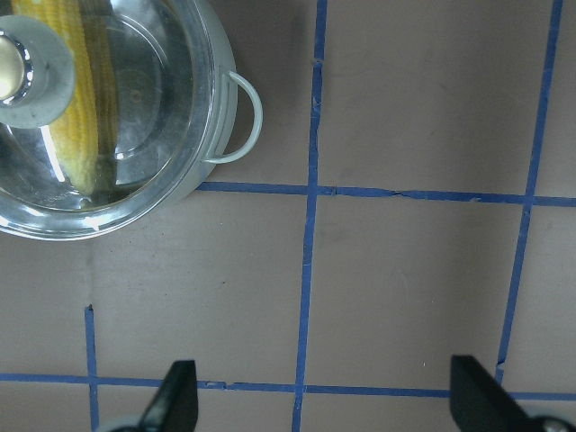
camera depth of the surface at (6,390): 49.7 centimetres
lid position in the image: (145,135)
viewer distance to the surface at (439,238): 46.3 centimetres
